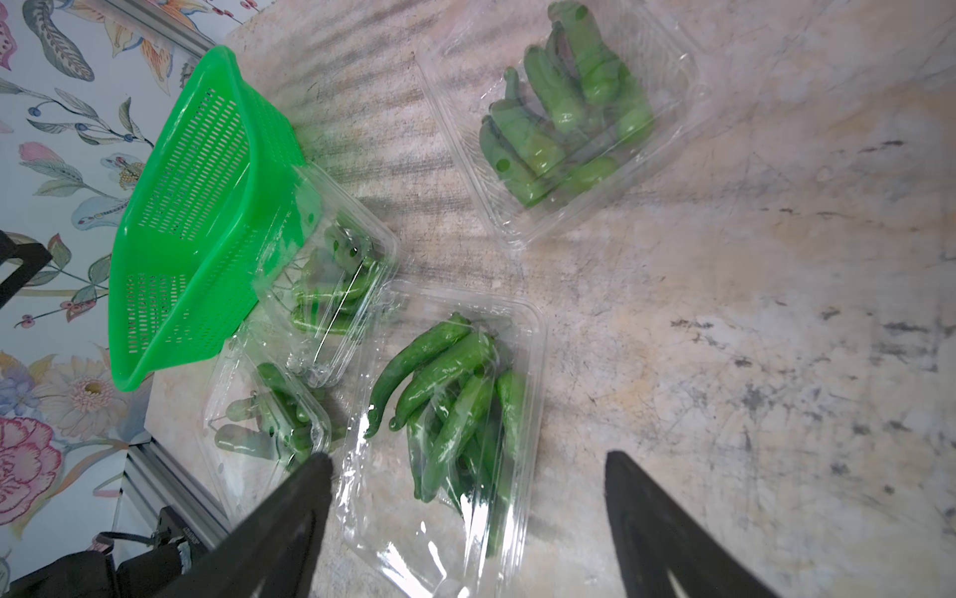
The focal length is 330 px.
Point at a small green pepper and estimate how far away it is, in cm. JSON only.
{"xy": [449, 331], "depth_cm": 24.0}
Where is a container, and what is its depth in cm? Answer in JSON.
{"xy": [443, 551], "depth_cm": 26.1}
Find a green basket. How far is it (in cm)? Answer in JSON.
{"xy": [214, 194], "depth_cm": 51.9}
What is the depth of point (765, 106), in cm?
19.3
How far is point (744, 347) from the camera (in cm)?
18.3
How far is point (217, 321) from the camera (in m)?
0.408
